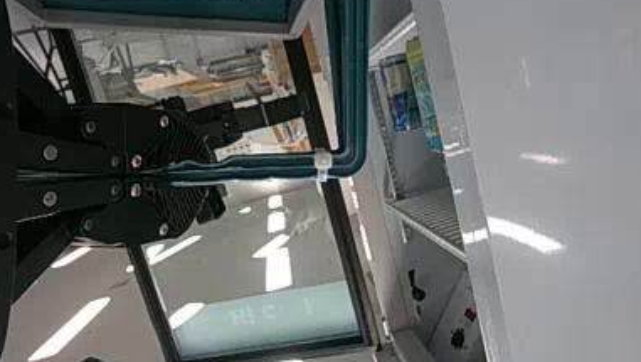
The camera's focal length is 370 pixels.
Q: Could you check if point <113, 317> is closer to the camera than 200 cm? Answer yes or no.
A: Yes
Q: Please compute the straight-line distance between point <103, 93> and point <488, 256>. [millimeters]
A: 952 mm
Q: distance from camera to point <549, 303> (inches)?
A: 10.8 in
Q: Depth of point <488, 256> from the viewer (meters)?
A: 0.271 m
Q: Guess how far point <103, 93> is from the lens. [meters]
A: 0.898 m
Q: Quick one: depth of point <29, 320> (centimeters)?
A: 149.8 cm
